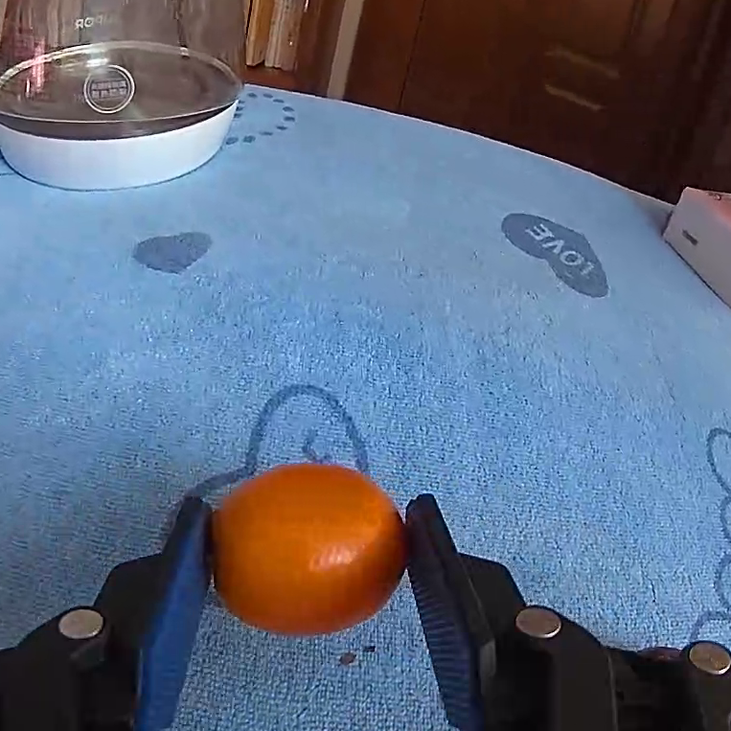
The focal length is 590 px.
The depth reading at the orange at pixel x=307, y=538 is 10.5 centimetres.
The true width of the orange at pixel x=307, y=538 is 3.7 centimetres.
